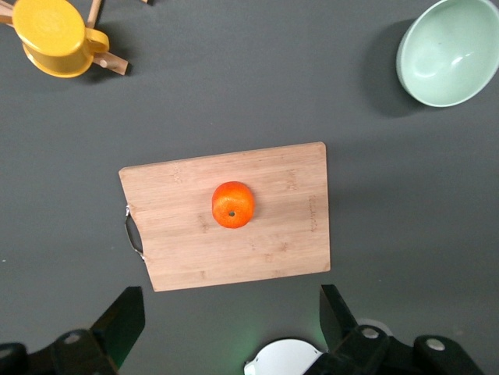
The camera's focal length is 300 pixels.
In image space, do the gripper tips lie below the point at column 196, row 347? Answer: no
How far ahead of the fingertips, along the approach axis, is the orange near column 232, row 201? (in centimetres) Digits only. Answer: 27.7
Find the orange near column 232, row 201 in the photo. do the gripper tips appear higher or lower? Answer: lower
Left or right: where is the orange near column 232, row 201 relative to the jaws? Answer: left
